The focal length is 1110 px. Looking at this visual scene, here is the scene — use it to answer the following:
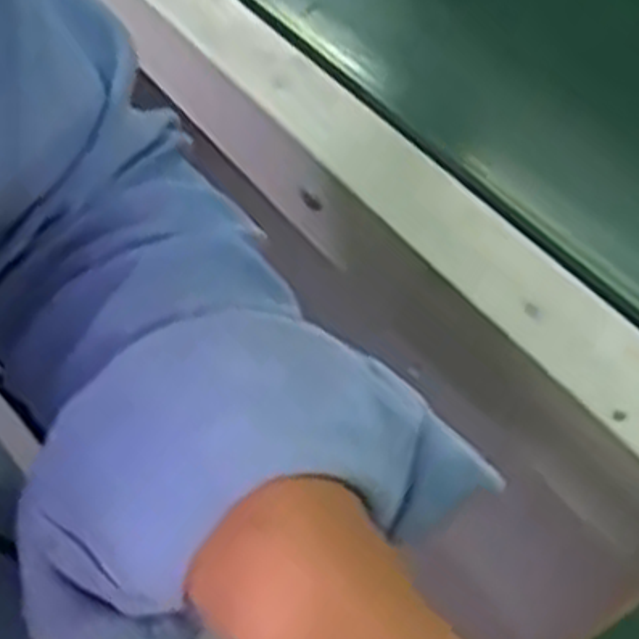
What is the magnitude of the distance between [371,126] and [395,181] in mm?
45

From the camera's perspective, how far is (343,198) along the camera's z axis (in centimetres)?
47.9

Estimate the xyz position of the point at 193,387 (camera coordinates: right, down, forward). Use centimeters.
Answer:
(-3.4, 1.8, 30.0)

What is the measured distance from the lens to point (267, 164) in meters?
0.528

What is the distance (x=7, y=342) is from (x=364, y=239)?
0.165m

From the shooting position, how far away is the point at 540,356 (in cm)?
39.2

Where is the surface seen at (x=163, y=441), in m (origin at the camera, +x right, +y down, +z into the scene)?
(-0.043, 0.033, 0.304)

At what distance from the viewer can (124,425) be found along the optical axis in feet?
1.006

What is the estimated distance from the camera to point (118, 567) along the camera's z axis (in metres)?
0.318

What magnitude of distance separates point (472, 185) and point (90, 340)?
19.3cm

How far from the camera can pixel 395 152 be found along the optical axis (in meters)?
0.478

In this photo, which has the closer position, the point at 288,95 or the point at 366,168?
the point at 366,168

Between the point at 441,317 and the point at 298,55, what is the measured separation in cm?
18.3

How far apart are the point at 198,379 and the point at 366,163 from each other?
0.666 ft

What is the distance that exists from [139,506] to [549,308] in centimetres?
17.4

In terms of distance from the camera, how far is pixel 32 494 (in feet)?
1.029

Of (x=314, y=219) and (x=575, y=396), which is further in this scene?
(x=314, y=219)

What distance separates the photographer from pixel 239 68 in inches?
21.29

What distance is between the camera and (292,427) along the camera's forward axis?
29.0cm

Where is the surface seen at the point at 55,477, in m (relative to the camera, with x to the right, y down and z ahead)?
(-0.074, 0.044, 0.312)

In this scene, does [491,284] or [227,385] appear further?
[491,284]

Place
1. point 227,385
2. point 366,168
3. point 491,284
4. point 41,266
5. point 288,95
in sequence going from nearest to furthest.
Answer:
point 227,385
point 41,266
point 491,284
point 366,168
point 288,95

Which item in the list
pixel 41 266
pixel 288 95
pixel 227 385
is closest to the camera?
pixel 227 385
